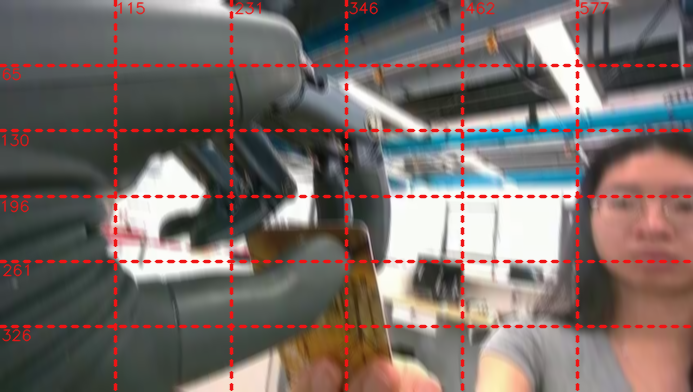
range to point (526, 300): 241 cm
